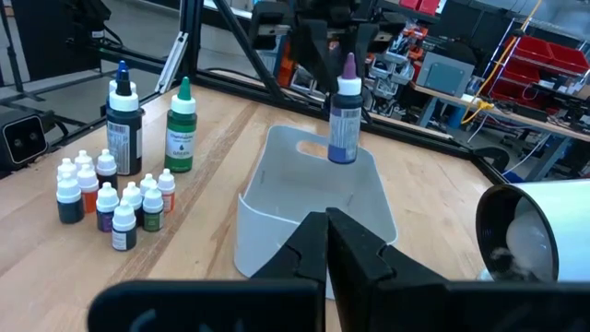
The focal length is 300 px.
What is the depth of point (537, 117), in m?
2.280
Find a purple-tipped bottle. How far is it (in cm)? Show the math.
Pixel: (347, 100)
Opposite edges: (341, 163), (351, 52)
Size in the image = sqrt((351 - 341)^2 + (163 - 52)^2) = 111 px
Real size ≈ 11.9 cm
Distance from the camera = focal length * real size / size in the image = 300 * 11.9 / 111 = 32.2 cm
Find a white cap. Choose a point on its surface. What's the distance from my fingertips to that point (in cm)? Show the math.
Where the fingertips would meet: pixel (325, 218), depth ≈ 10.9 cm
White cap: pixel (68, 194), depth ≈ 26.2 cm
Forward = object depth - fingertip depth = 26.2 - 10.9 = 15.3 cm
Right of the fingertips ≈ -21.3 cm
Down from the fingertips ≈ 0.6 cm
Total distance = sqrt(forward^2 + right^2 + down^2) = sqrt(15.3^2 + (-21.3)^2 + 0.6^2) = 26.2 cm
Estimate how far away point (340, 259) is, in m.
0.082
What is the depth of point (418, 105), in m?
2.608
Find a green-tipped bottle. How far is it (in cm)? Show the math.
Pixel: (181, 124)
Opposite edges: (179, 172), (184, 77)
Size in the image = sqrt((184 - 179)^2 + (172 - 77)^2) = 95 px
Real size ≈ 11.9 cm
Distance from the camera = focal length * real size / size in the image = 300 * 11.9 / 95 = 37.6 cm
